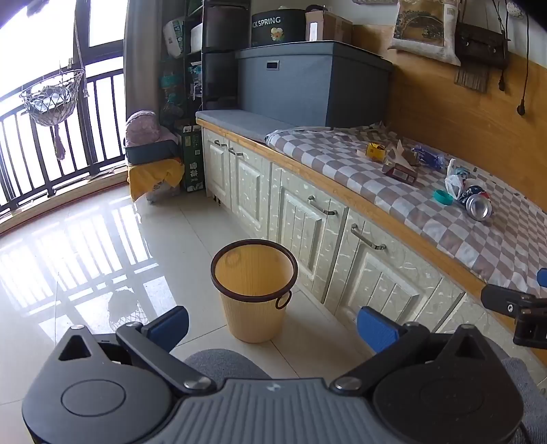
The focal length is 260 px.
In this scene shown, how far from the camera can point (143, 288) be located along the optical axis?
0.96 m

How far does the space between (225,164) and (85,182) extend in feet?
4.27

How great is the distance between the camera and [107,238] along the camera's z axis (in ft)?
3.97

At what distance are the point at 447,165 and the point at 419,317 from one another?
59.8cm

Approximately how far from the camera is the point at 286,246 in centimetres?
93.4

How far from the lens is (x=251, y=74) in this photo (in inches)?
41.94

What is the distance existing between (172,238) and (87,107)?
1.32 m

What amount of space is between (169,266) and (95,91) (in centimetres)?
150.5

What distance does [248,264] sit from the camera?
850mm

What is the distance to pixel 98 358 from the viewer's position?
0.06m

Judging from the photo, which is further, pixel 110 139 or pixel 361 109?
pixel 110 139

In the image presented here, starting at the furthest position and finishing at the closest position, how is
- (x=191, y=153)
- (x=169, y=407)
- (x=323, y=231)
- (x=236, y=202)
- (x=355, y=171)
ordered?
(x=191, y=153) → (x=236, y=202) → (x=323, y=231) → (x=355, y=171) → (x=169, y=407)

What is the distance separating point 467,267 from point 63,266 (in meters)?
1.60

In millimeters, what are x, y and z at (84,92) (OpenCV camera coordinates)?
(-1372, -1148, 1203)

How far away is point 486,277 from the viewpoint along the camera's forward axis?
0.32 metres

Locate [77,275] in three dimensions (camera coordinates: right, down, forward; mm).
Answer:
(-967, 129, 981)

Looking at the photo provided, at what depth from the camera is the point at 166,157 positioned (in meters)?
1.35

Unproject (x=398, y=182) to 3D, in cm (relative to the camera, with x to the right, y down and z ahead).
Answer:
(29.3, -15.7, 53.3)

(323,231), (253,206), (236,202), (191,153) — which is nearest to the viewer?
(323,231)

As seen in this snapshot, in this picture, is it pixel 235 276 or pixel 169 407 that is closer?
pixel 169 407

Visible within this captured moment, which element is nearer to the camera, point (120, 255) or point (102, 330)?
point (102, 330)

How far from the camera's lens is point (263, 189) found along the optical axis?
37.27 inches

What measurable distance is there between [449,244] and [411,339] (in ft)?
1.32
